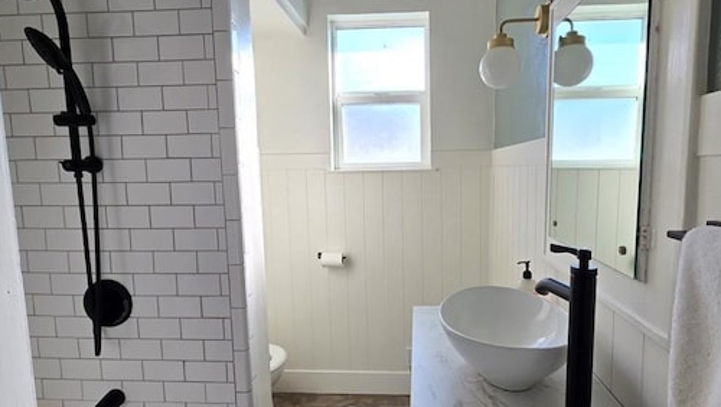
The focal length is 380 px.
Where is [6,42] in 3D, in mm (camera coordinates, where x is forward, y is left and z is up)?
(1398, 1177, 538)

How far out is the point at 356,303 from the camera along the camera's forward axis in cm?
239

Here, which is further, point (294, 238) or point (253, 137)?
point (294, 238)

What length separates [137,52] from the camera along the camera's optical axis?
52.6 inches

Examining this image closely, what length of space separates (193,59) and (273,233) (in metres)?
1.28

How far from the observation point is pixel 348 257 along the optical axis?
2363 millimetres

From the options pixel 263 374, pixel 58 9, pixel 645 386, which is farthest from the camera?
pixel 263 374

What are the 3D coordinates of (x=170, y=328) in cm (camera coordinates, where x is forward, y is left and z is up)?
(141, 66, -44)

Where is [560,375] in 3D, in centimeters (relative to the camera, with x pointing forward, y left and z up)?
(97, -53, -46)

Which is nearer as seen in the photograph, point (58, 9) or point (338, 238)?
point (58, 9)

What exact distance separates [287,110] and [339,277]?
1069mm

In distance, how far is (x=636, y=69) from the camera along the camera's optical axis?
77cm

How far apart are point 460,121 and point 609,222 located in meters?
1.46

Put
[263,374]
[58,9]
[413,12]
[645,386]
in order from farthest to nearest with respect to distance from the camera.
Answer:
[413,12] > [263,374] > [58,9] > [645,386]

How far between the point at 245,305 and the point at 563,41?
1.35 metres

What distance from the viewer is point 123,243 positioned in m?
1.40

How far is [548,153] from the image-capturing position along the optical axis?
4.22 ft

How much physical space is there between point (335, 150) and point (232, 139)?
115 centimetres

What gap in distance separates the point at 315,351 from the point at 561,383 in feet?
5.89

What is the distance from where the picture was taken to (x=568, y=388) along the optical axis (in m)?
0.74

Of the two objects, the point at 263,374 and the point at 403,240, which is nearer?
the point at 263,374

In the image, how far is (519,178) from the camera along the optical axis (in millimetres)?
1658

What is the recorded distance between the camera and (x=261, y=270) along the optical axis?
4.99ft
